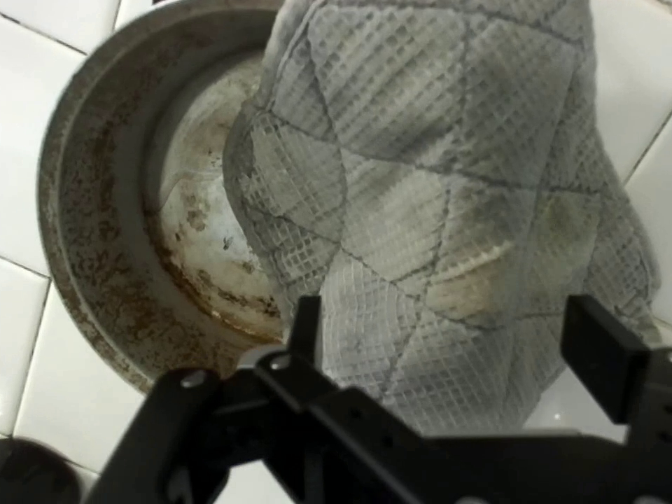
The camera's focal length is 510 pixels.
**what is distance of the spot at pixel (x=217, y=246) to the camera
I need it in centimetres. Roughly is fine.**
Estimated at 24 cm.

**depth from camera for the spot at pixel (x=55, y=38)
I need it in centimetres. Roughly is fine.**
Estimated at 22 cm.

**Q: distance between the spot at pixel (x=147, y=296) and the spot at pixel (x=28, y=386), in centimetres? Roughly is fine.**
Close to 11 cm.

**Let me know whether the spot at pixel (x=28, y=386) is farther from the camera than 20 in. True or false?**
False

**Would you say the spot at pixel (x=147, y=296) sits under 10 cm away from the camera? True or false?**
False

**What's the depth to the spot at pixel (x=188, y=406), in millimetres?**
That's 102 mm.

